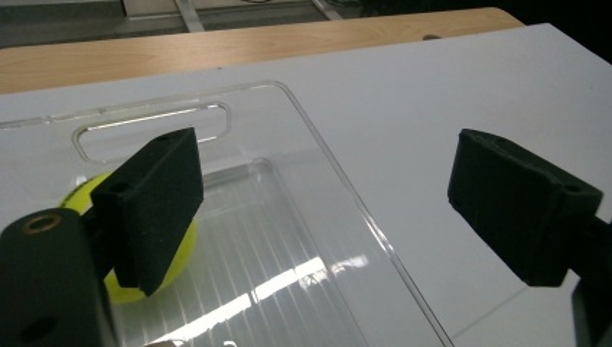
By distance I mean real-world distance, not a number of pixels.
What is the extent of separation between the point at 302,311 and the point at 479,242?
0.156 metres

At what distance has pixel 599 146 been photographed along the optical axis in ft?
1.191

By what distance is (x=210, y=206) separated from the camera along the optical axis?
222 mm

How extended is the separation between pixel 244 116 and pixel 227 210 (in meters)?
0.097

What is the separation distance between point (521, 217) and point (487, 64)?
435mm

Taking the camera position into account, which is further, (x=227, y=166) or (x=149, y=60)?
(x=149, y=60)

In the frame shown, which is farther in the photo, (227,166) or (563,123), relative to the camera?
(563,123)

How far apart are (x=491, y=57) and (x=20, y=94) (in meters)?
0.539

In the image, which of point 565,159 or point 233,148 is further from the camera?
point 565,159

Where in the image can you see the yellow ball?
(179, 256)

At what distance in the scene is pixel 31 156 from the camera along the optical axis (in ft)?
0.695

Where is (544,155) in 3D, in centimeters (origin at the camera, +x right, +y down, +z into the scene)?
(25.5, -2.0, 33.2)

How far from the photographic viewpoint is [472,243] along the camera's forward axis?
247 mm

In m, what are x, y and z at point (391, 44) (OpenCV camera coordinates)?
(0.126, -0.190, 0.458)

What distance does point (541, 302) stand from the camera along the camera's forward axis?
22.8 centimetres

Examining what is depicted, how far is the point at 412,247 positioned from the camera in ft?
0.764

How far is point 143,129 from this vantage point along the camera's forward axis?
0.250 metres

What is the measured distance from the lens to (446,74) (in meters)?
0.391
